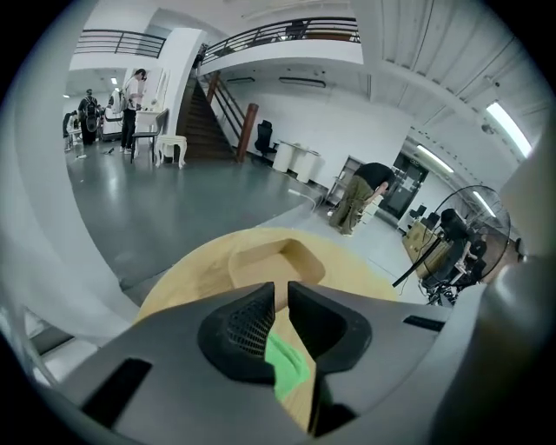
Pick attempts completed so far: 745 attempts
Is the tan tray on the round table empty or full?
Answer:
The tan tray is empty.
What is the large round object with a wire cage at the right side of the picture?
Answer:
A fan
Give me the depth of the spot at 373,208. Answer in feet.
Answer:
9.8 feet
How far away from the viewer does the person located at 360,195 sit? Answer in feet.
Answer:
5.8 feet
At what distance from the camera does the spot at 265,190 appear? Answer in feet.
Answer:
6.0 feet
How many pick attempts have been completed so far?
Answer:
745 attempts
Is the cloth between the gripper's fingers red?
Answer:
No, it is green.
